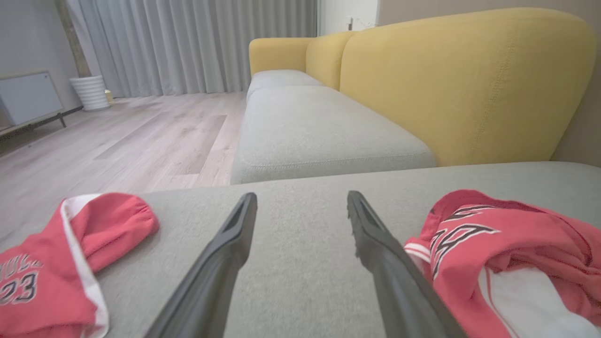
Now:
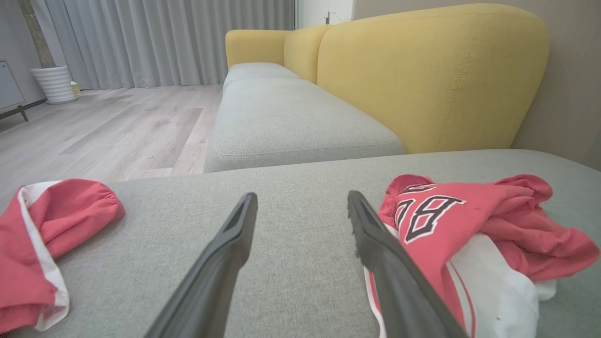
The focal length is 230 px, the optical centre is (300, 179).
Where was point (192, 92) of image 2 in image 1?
[216, 99]
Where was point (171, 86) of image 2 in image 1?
[197, 94]
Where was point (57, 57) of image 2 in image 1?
[92, 67]
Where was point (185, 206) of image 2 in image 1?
[217, 221]
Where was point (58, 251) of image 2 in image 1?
[98, 266]
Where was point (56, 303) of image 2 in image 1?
[97, 322]
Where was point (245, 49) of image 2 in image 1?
[268, 57]
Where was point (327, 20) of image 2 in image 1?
[350, 27]
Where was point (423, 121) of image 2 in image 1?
[455, 131]
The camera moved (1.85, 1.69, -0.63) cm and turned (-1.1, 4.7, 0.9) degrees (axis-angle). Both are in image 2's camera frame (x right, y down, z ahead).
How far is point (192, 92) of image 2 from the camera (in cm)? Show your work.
Match in image 1: (216, 99)
Lens distortion: small
With the camera's turn undone = (216, 99) rotated by (1.1, -4.7, -0.9) degrees = (192, 93)
Disparity in y = 93 - 92 = 1 px, too small to triangulate
Estimated depth: about 284.6 cm
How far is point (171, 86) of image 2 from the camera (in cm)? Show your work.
Match in image 1: (197, 94)
Lens distortion: small
With the camera's turn undone = (197, 94) rotated by (1.1, -4.7, -0.9) degrees = (171, 87)
Disparity in y = 87 - 86 = 1 px, too small to triangulate
Estimated depth: about 321.4 cm
